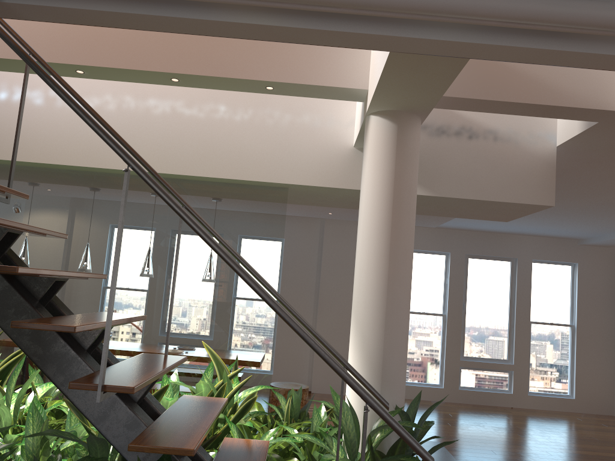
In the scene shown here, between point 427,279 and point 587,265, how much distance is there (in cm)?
256

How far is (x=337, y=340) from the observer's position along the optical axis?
8221 millimetres

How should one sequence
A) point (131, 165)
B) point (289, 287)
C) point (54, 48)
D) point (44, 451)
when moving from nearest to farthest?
point (131, 165)
point (44, 451)
point (54, 48)
point (289, 287)

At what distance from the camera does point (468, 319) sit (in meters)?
8.50

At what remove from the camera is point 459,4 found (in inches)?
55.0

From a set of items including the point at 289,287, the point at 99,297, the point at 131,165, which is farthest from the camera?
the point at 289,287

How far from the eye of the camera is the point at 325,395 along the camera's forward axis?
8018 millimetres

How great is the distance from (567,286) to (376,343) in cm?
692

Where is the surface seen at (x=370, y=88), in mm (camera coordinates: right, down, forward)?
(354, -800, 3000)

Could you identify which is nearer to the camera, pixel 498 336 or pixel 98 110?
pixel 98 110

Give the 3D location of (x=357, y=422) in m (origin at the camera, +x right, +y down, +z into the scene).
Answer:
(0.25, 0.97, 2.69)

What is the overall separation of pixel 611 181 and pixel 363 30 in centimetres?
406

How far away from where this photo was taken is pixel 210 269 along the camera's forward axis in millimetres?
3864

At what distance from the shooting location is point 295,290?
8.43 m

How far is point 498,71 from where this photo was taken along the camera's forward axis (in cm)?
312

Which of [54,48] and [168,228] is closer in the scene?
[54,48]

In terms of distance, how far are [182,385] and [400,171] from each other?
1805mm

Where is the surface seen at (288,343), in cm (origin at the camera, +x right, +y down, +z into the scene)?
(-30, 177, 833)

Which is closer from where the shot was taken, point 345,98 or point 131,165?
point 131,165

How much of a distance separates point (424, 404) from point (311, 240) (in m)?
3.01

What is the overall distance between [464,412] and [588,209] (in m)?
3.39

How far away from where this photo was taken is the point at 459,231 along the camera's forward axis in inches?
338

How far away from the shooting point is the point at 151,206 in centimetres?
391
